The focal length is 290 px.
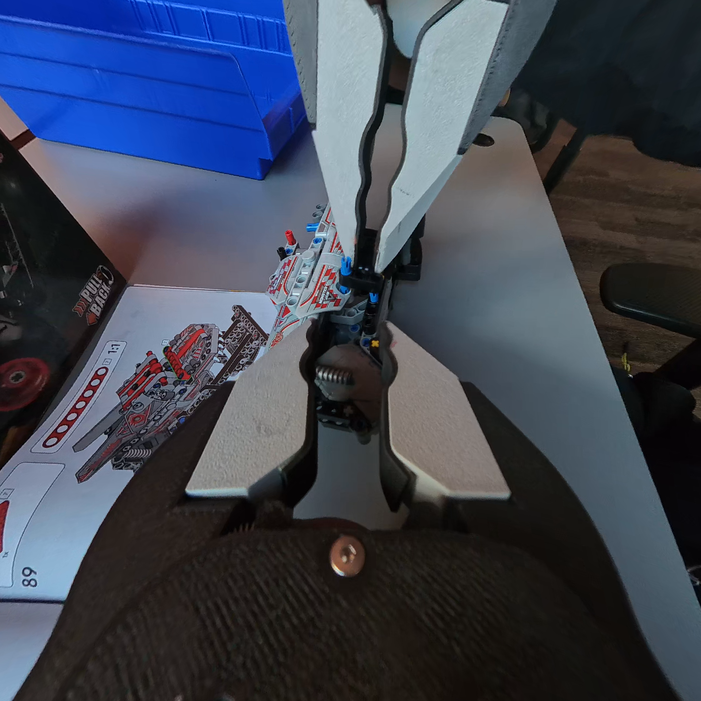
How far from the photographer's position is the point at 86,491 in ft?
0.481

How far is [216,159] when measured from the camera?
0.302m

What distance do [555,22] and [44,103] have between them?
438mm

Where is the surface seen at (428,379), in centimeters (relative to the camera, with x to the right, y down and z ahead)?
(2.5, 0.9, 9.4)

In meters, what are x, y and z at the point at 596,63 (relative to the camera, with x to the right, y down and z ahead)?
(0.152, -0.178, 0.182)

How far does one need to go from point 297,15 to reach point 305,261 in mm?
95

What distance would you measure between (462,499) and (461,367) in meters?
0.160

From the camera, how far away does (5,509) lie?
0.138 metres

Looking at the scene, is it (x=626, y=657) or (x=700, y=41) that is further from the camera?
(x=700, y=41)

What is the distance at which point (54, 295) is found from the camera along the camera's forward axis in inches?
6.92

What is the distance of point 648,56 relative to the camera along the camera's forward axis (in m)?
0.177

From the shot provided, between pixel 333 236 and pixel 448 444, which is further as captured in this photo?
pixel 333 236

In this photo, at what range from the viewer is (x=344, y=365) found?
15.0 centimetres

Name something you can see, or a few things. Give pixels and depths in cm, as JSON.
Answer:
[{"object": "office chair armrest", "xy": [652, 295], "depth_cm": 31.0}, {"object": "open instruction booklet", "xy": [87, 398], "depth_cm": 18.2}, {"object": "dark set box", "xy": [38, 303], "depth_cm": 16.7}, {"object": "blue bin", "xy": [152, 95], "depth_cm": 25.8}, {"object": "metal spring", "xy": [333, 377], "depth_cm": 14.5}]

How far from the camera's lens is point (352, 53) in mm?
108

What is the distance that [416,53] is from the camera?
4.10 inches

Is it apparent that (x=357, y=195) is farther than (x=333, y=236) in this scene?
No

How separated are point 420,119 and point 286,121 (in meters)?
0.250
